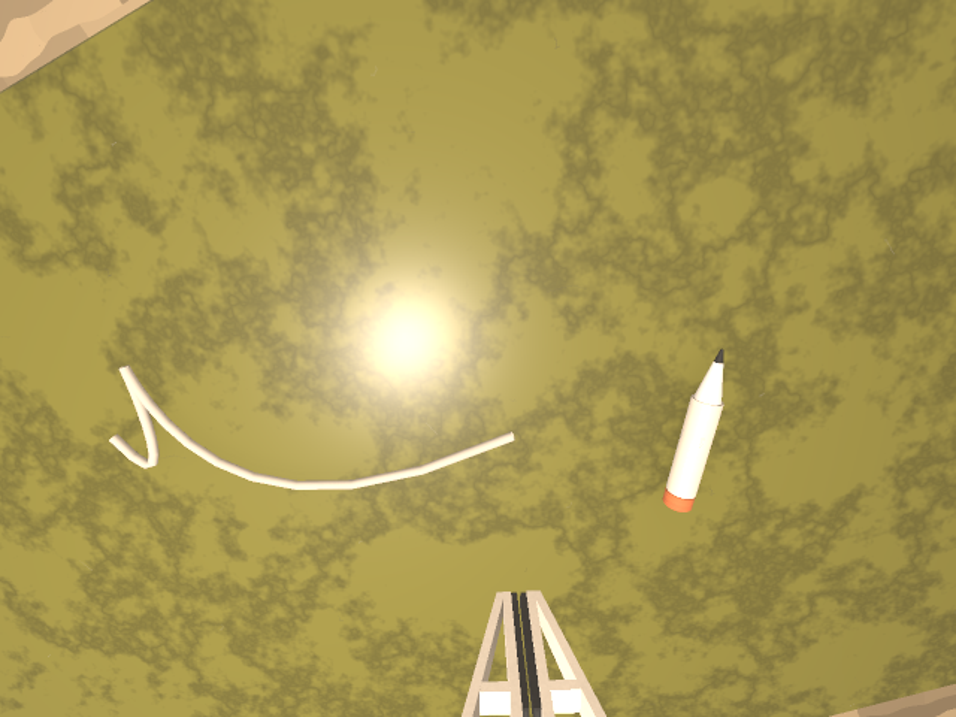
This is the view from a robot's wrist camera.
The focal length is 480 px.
(1) How far are you from the marker? Measure from the fingertips. Use metres. Number only.
Solution: 0.197
(2) Up or down, in the image from the gripper's camera, to point the fingers at the spot at x=390, y=677?
Solution: down
(3) how far is the spot at x=87, y=293 away from the gripper tips
Use metres. Number only.
Solution: 0.315
(4) from the fingertips, is the spot at x=773, y=444 under 0.41 metres away
Write 1 for yes and 0 for no.
Solution: 1
(5) How far must the arm move sideways so the gripper is aligned with the spot at x=390, y=677? Use metres.
Solution: 0.081 left
(6) Along the approach direction, how far is the spot at x=390, y=677 past the fingertips? Use metres. Number only.
Solution: 0.175
